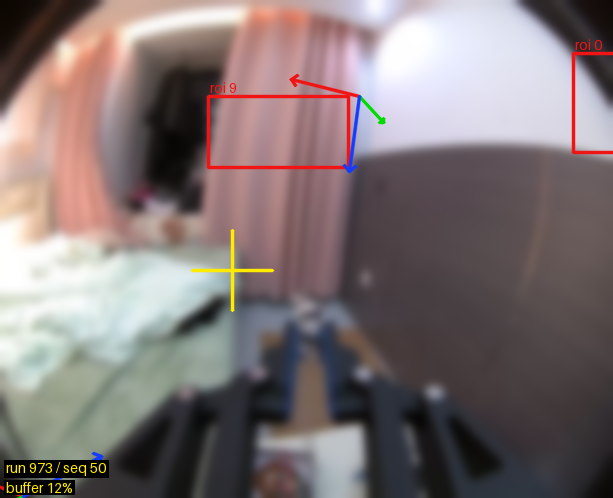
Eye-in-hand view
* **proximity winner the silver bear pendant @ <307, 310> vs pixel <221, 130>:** the silver bear pendant @ <307, 310>
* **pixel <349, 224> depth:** 5.8 ft
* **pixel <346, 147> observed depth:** 4.9 ft
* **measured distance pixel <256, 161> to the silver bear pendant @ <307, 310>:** 4.9 ft
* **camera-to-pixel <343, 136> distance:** 4.8 ft
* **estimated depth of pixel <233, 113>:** 4.2 ft
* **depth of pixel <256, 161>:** 4.6 ft
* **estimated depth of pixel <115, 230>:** 4.3 ft
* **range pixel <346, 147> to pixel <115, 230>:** 6.0 ft
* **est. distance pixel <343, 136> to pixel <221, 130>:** 2.8 ft
